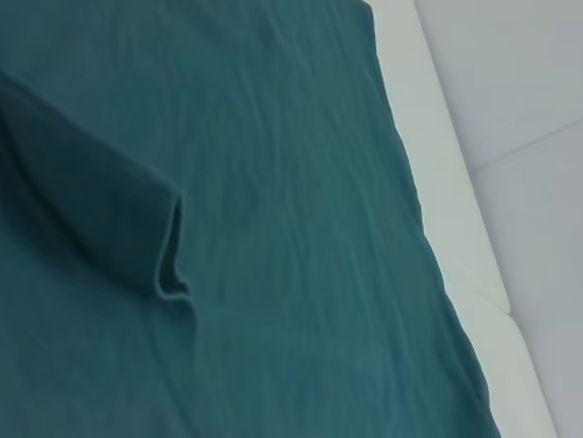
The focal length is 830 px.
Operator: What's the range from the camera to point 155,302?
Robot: 31.9 cm
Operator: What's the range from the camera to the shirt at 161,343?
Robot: 31.7 cm
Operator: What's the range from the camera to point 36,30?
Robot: 34.0 cm
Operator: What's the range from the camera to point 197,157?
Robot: 41.4 cm
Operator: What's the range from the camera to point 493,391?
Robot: 71.5 cm
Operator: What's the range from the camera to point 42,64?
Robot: 33.5 cm
